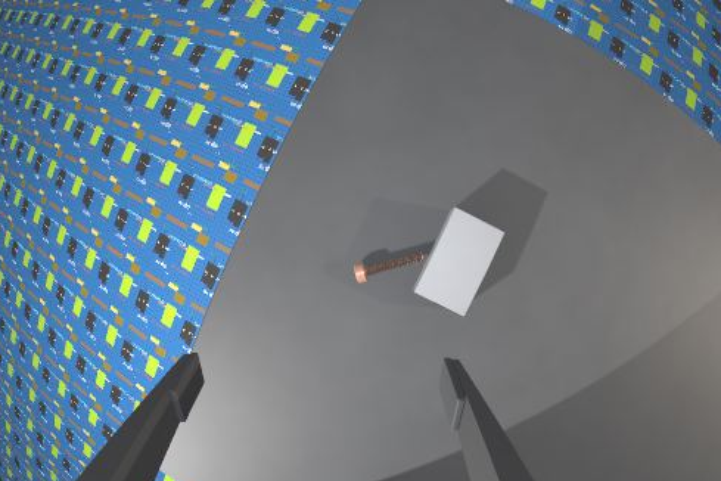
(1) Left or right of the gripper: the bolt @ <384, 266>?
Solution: right
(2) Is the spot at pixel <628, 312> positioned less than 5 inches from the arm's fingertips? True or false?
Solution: false
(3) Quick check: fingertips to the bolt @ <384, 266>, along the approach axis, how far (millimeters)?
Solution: 174 millimeters
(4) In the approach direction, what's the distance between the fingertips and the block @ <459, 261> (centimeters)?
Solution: 14.6 centimeters
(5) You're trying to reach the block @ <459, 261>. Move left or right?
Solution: right
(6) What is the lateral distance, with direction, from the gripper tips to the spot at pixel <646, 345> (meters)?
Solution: right: 0.283 meters
